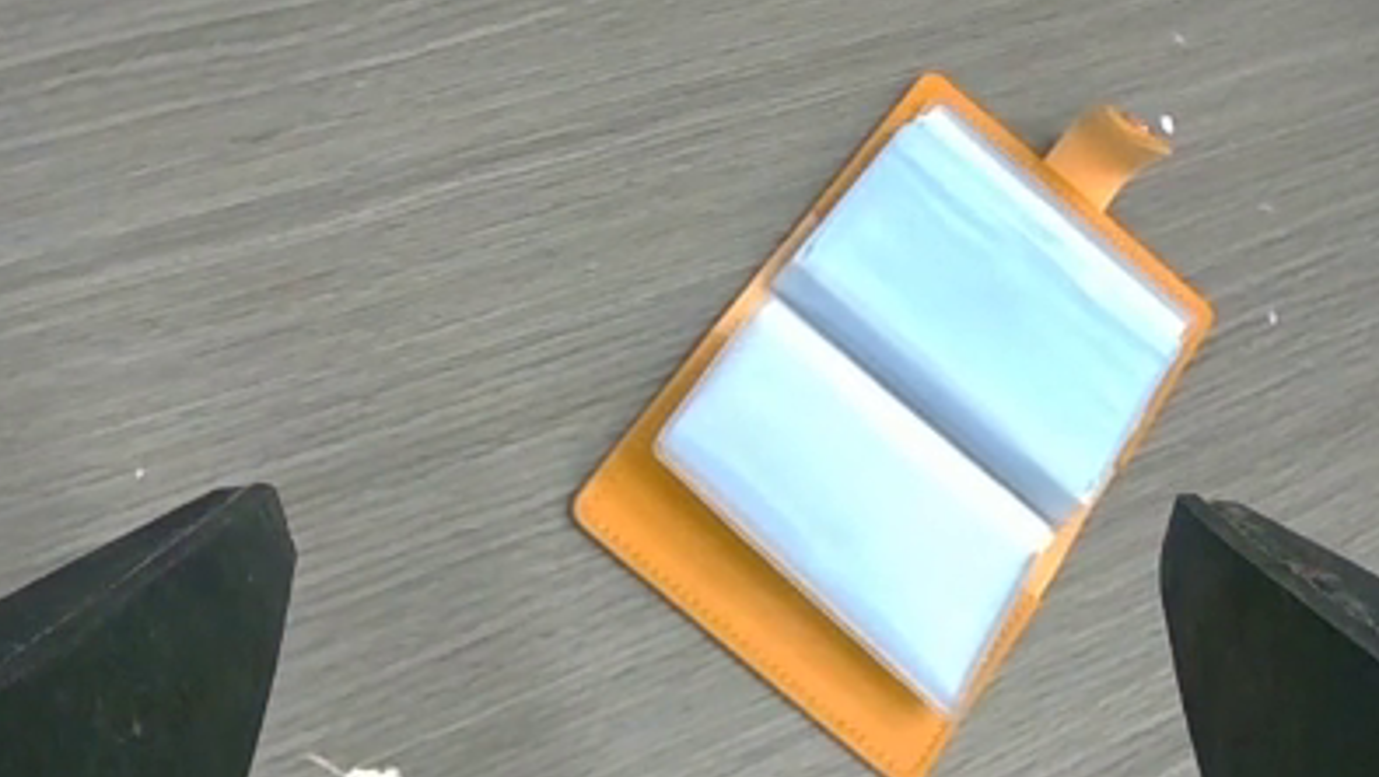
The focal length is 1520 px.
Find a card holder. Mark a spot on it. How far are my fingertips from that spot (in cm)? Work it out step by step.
Where the fingertips would meet: pixel (715, 519), depth ≈ 14.9 cm
Card holder: pixel (642, 505), depth ≈ 35.1 cm
Ahead = object depth - fingertip depth = 35.1 - 14.9 = 20.2 cm
Right of the fingertips ≈ -2.1 cm
Down from the fingertips ≈ 2.2 cm
Distance = sqrt(ahead^2 + right^2 + down^2) = sqrt(20.2^2 + (-2.1)^2 + 2.2^2) = 20.4 cm
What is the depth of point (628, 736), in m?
0.34
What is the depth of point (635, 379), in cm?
36.3
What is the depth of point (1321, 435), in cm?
41.8
